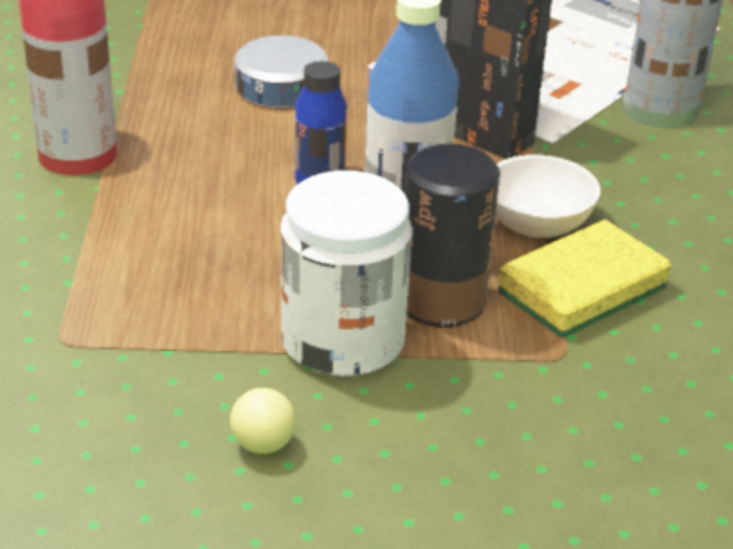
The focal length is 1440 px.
**Estimate the distance from the camera to the can at (274, 69). Reply in plain English.**
The can at (274, 69) is at a depth of 131.0 cm.

**Nearer to camera: the spot at (310, 247), or the bottle at (679, 8)? Reply in plain English.**
Of the spot at (310, 247) and the bottle at (679, 8), the shallower in depth is the spot at (310, 247).

**If I drew a straight line from the spot at (616, 288) to the spot at (474, 153), how long would it be? Reply in plain English.**
Measured in 3D, the distance from the spot at (616, 288) to the spot at (474, 153) is 15.0 cm.

**Depth ordering question: the jar at (344, 272) in front of the spot at (29, 26) relative to the camera?**
yep

**How far back from the lens is the spot at (289, 211)? Reply in plain English.**
In camera coordinates, the spot at (289, 211) has a depth of 97.2 cm.

**How much distance separates the camera from the spot at (616, 288)? Reply in plain English.**
The z-distance from the camera to the spot at (616, 288) is 107.6 cm.

**How far apart, point to point, are the jar at (344, 272) and the can at (274, 69)? Reply in plain English.**
The estimated distance from the can at (274, 69) to the jar at (344, 272) is 40.2 cm.

**So how far away from us is the spot at (474, 153) in this picture? Reply in plain English.**
In this image, the depth of the spot at (474, 153) is roughly 103.4 cm.

